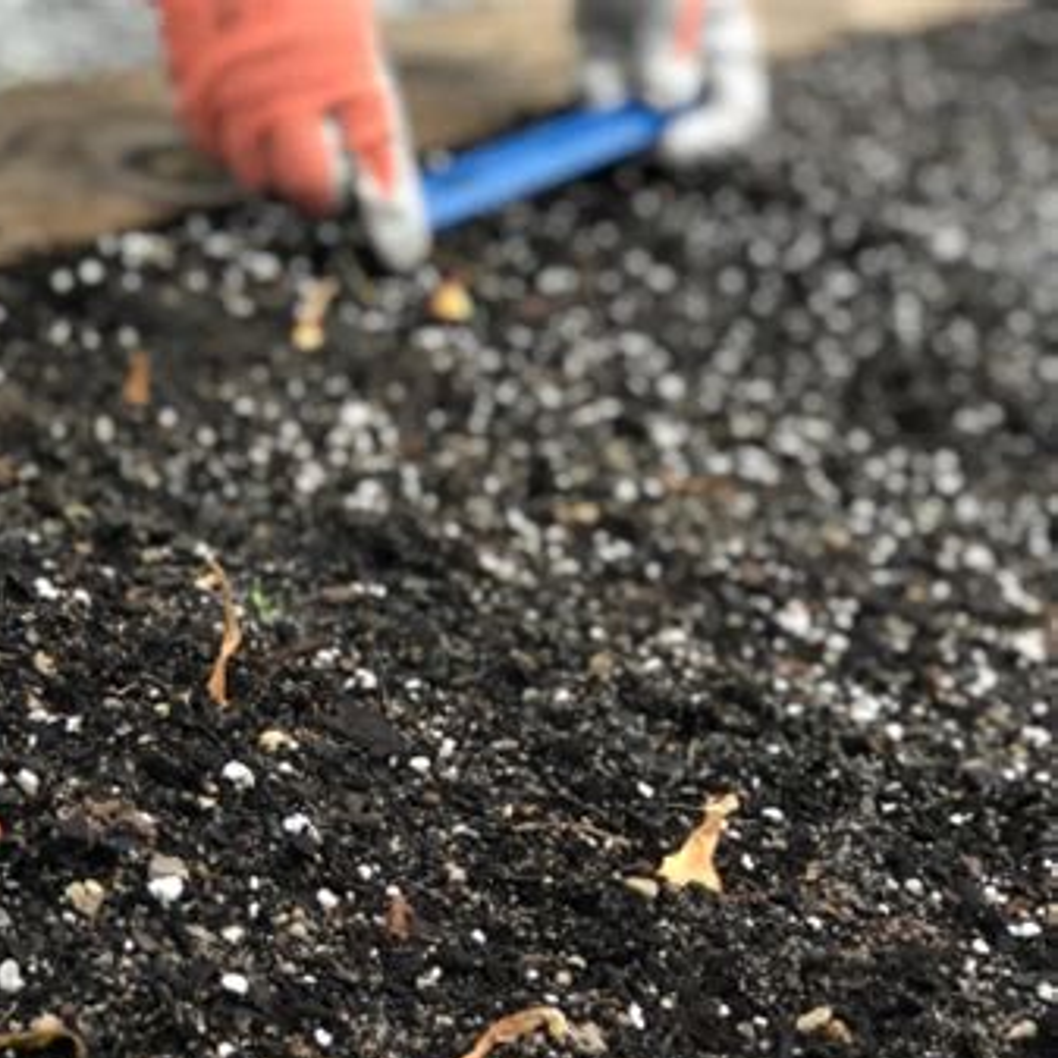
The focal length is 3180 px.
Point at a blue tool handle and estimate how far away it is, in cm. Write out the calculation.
Pixel: (538, 161)
Opposite edges: (425, 202), (673, 114)
Apparent span = √((673 - 425)² + (202 - 114)²) = 263 px
True span ≈ 12.0 cm
Distance from the camera = focal length × true span / apparent span = 3180 × 12.0 / 263 = 145.1 cm
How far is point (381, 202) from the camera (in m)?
1.348
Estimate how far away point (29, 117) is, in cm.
142.5
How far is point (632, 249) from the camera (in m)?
1.469
